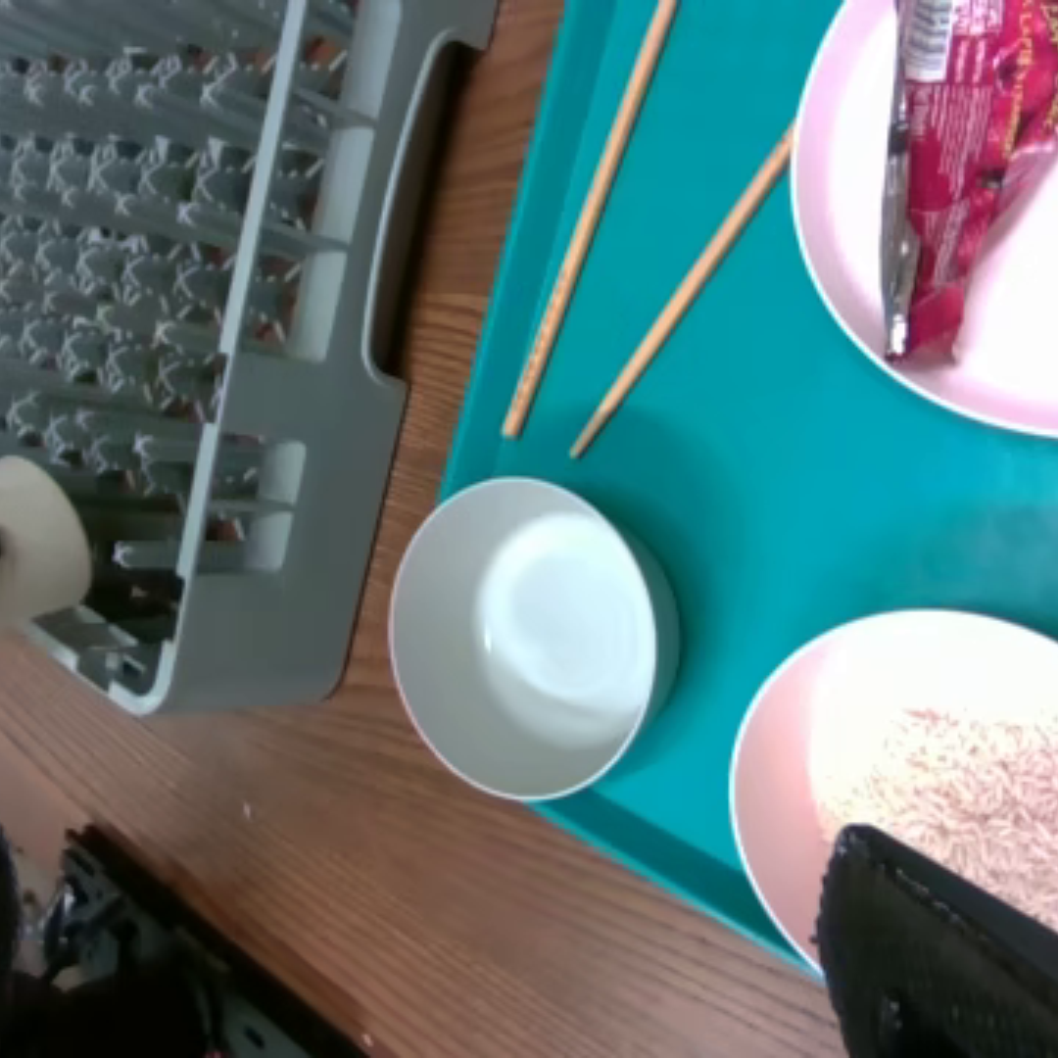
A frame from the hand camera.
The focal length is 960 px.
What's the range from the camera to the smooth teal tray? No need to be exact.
33 centimeters
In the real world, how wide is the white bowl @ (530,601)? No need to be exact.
11 centimeters
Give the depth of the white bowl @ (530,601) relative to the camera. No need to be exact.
40 centimeters
